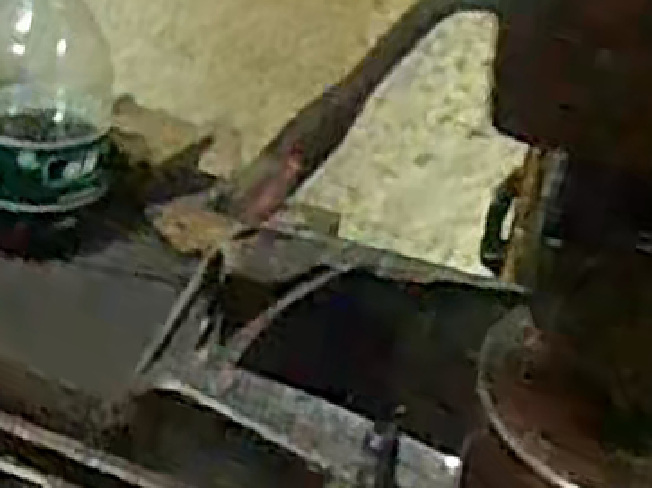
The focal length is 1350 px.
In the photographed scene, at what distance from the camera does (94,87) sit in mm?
1560

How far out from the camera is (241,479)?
69.0cm

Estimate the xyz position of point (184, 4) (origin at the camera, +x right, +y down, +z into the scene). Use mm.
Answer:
(-199, -337, 1890)

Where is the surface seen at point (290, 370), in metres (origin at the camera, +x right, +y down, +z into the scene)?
(-0.024, 0.081, 0.871)

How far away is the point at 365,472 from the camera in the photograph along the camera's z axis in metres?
0.54

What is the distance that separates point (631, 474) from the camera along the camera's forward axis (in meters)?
0.43

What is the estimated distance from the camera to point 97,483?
0.66m

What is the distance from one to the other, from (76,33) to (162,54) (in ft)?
1.42

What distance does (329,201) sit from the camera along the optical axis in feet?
6.22

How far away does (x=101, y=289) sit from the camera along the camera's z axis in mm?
1712

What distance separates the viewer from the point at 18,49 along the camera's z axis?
1.52 meters

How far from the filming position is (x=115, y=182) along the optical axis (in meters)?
1.63

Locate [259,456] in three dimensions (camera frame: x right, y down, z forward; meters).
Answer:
(-0.035, 0.110, 0.701)
